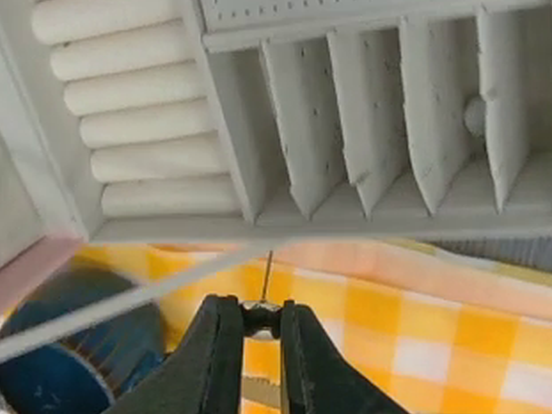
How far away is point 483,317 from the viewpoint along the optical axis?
0.312 metres

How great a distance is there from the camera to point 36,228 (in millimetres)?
259

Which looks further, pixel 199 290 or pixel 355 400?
pixel 199 290

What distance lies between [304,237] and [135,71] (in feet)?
0.255

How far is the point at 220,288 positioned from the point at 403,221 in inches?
6.24

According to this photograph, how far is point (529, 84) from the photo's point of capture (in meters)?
0.193

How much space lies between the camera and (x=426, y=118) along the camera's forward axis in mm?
204

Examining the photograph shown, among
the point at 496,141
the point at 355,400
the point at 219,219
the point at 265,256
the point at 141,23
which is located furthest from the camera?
the point at 265,256

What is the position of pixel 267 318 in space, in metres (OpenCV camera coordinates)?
(-0.002, 0.021, 0.129)

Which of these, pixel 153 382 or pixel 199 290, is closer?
pixel 153 382

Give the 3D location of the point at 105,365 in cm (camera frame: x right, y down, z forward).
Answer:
(-8.1, 7.5, 33.1)

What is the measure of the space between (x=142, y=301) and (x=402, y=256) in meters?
0.130

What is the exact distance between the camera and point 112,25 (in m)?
0.221

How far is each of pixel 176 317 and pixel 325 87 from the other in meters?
0.189

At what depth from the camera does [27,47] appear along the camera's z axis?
0.229m

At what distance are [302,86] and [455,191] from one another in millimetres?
57

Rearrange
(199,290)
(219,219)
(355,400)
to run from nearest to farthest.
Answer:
(355,400) < (219,219) < (199,290)

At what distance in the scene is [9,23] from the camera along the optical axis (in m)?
0.224

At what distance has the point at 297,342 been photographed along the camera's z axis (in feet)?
0.354

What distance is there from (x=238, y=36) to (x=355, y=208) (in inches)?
2.54

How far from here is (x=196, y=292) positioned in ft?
1.172

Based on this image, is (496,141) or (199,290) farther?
(199,290)

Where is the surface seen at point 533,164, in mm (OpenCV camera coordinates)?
(77, -13, 207)
